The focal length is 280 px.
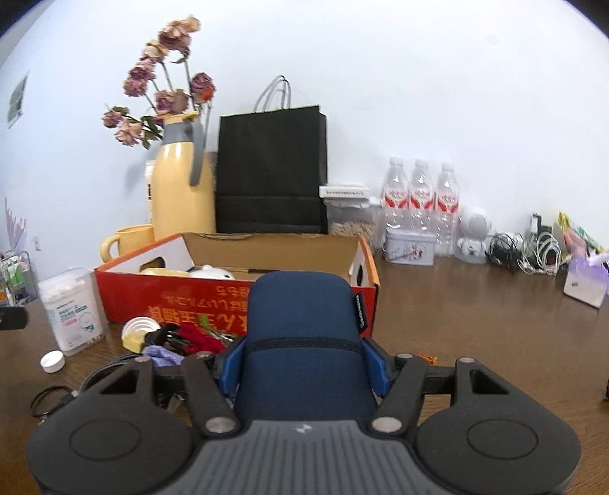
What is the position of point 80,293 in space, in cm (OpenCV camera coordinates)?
(-23.4, 2.0, 22.7)

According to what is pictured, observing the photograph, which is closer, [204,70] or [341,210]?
[341,210]

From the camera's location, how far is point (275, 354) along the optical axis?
104 millimetres

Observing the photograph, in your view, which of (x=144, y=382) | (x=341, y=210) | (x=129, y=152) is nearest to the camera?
(x=144, y=382)

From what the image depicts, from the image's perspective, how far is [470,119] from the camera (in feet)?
1.769

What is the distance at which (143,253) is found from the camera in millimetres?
375

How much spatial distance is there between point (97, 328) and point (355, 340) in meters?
0.291

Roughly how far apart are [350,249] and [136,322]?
13.15 inches

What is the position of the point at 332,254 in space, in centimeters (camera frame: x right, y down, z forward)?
(4.5, -3.3, 46.3)

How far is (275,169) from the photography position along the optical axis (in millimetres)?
586

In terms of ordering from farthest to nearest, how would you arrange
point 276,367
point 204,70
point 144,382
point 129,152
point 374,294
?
point 129,152 → point 204,70 → point 374,294 → point 276,367 → point 144,382

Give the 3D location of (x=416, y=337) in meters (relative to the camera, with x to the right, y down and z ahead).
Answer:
(0.123, 0.069, 0.290)

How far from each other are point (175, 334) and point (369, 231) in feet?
1.422

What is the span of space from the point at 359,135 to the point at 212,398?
2.250 ft

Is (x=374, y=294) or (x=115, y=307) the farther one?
(x=115, y=307)

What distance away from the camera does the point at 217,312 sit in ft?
0.872

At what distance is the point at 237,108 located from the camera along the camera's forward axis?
2.157 ft

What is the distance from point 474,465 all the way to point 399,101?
2.401 ft

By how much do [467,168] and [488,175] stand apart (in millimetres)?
64

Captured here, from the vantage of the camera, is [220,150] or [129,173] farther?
[129,173]

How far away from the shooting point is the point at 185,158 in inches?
19.11

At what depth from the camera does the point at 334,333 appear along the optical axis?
113 mm

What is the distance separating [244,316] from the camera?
0.863 feet
